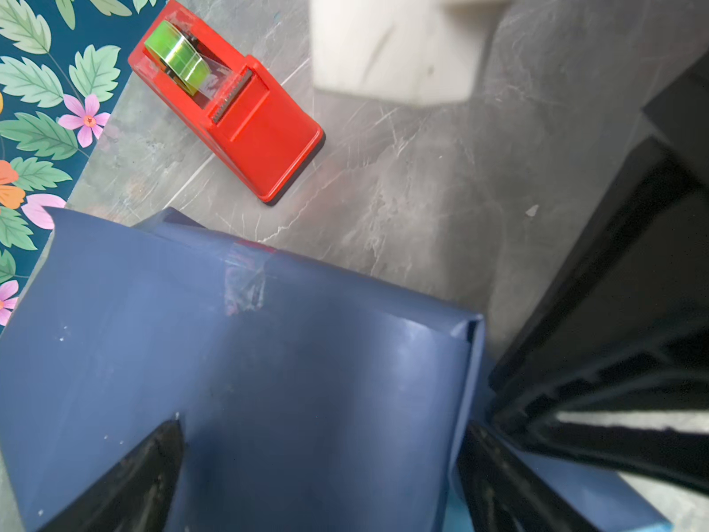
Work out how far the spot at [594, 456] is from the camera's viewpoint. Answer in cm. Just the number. 8.4
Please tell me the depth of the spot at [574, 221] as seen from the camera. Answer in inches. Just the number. 5.6
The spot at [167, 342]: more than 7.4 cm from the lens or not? Yes.
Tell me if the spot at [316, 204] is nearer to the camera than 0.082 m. No.
